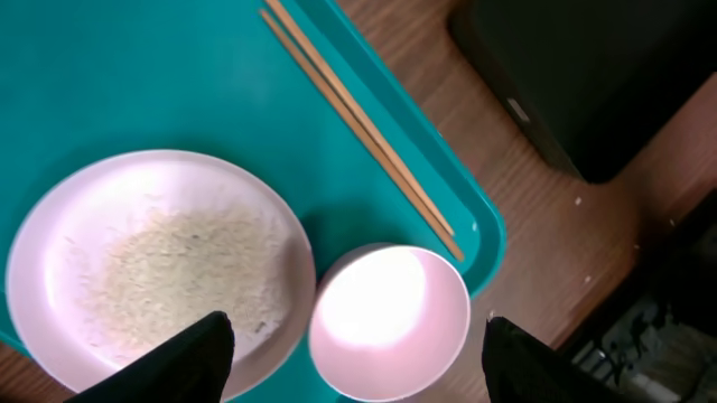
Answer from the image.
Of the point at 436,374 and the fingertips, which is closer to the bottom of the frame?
The point at 436,374
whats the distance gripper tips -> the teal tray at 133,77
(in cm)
22.7 centimeters
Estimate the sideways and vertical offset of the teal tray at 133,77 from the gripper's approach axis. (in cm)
Left 14.4 centimeters, up 4.2 centimeters
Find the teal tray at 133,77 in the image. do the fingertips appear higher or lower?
Lower
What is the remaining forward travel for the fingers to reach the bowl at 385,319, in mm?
151 millimeters
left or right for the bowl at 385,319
Right
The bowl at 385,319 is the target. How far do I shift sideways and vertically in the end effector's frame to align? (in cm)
Right 2.2 centimeters, down 14.1 centimeters
